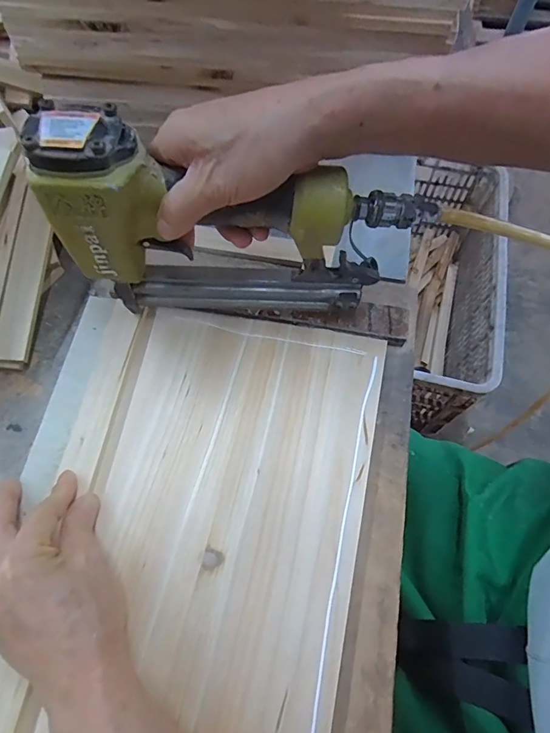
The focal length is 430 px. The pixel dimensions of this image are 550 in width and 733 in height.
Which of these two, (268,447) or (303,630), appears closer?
(303,630)

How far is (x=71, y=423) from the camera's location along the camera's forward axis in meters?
0.355

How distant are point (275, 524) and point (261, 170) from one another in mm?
245

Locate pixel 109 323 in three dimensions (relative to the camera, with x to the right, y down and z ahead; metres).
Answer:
(-0.149, -0.039, 0.392)

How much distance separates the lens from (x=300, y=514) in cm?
33.2

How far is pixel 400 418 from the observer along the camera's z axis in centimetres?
37.1

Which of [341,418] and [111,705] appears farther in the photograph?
[341,418]

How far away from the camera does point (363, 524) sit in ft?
1.092

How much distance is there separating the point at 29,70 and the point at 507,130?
49.0 cm

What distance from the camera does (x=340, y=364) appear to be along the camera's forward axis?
0.384m

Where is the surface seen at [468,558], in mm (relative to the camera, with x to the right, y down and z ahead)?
(170, 168, 380)

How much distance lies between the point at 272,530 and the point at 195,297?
197 mm

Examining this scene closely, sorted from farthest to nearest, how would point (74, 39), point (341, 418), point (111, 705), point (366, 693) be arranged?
point (74, 39) → point (341, 418) → point (366, 693) → point (111, 705)

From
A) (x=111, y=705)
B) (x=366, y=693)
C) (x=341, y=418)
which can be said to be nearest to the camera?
(x=111, y=705)

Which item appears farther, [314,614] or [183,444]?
[183,444]

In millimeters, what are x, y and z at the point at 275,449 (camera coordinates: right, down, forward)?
(1, 67, 352)

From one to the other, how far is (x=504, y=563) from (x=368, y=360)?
0.209 m

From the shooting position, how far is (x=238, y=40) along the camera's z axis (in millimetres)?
411

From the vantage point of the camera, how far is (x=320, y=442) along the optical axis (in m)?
0.355

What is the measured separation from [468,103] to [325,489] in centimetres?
26.9

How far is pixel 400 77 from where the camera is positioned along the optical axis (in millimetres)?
230

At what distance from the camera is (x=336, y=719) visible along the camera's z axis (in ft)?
0.917

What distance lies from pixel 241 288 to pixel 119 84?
0.977 ft
